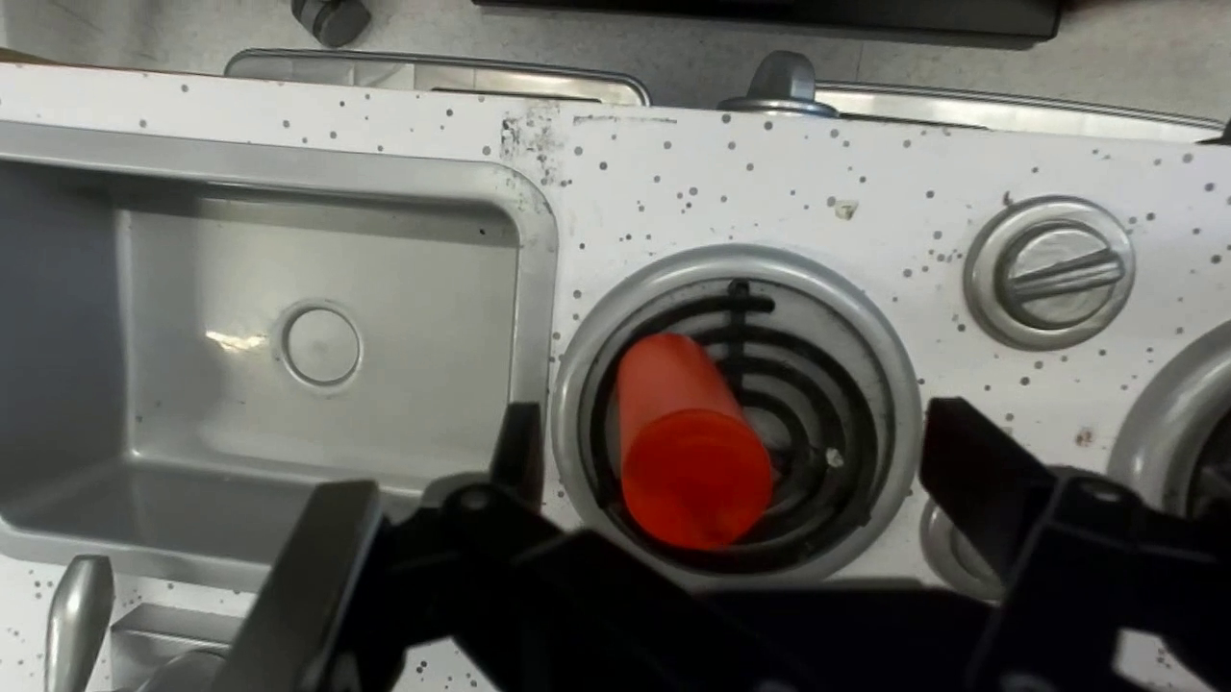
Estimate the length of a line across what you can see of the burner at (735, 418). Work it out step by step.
Physical size ≈ 12.2 cm
Opposite edges: (734, 575), (738, 247)
Size in the image = √((738 − 734)² + (575 − 247)²) = 328 px
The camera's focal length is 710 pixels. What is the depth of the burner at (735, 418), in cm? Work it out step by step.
Depth = focal length × physical size ÷ size in the image = 710 × 12.2 ÷ 328 = 26.4 cm
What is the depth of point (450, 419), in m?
0.342
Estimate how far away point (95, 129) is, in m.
0.275
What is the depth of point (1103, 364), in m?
0.246
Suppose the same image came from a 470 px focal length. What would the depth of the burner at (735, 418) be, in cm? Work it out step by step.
Depth = focal length × physical size ÷ size in the image = 470 × 12.2 ÷ 328 = 17.5 cm
